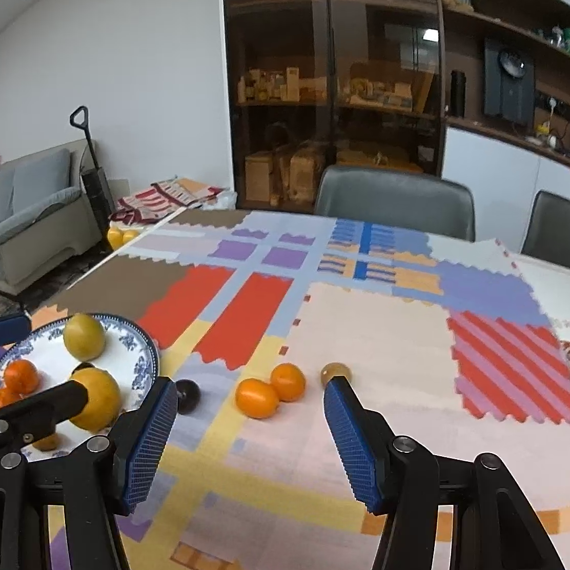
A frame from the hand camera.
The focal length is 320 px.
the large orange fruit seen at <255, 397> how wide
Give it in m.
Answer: 0.04m.
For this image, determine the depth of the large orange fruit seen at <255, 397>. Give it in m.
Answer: 0.25m.
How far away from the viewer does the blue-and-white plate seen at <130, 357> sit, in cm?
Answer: 31cm.
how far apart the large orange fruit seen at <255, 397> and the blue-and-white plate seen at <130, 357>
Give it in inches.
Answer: 6in.
